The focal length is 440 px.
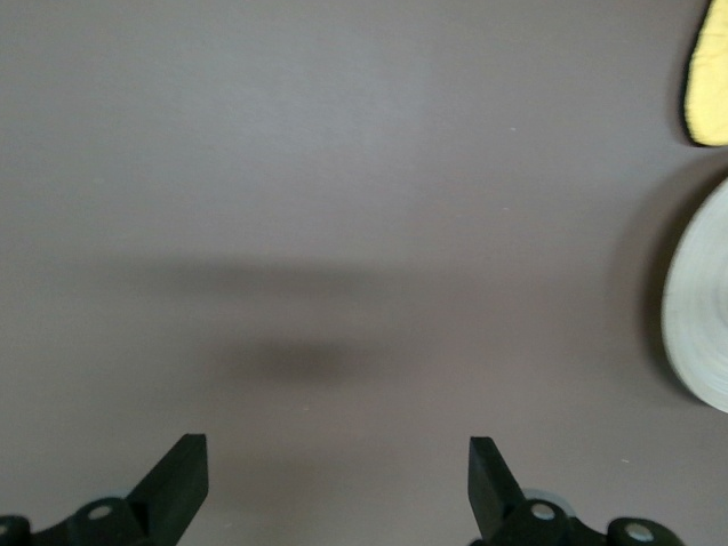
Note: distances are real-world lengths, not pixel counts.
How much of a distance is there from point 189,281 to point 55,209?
0.403ft

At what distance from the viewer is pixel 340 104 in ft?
1.287

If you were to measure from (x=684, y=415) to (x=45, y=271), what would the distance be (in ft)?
2.284

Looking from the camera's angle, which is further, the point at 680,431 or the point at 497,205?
the point at 680,431

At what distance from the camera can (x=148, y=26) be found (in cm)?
35.8

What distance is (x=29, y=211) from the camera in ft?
1.220

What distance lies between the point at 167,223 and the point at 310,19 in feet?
0.700

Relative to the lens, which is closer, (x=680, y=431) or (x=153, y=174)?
(x=153, y=174)

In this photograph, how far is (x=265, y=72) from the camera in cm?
37.8

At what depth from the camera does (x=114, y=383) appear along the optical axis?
1.347ft

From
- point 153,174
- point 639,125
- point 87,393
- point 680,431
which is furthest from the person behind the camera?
point 680,431

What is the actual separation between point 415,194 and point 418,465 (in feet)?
0.952

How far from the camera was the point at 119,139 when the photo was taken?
0.371m

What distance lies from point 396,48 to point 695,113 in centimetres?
30.3

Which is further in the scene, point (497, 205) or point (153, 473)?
point (497, 205)

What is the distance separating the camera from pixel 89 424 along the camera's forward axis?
415mm

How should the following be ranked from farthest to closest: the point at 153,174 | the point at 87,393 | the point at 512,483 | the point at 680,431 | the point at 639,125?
the point at 680,431, the point at 639,125, the point at 87,393, the point at 153,174, the point at 512,483

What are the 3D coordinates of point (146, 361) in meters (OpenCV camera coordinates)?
(-0.202, 0.083, 0.411)

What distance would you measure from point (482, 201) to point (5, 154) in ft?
1.358

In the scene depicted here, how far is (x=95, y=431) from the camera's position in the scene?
0.417 metres

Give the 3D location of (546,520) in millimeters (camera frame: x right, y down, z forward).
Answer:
(42, 57, 99)

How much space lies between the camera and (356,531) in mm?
483

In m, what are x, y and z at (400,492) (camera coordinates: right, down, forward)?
(0.040, 0.242, 0.482)
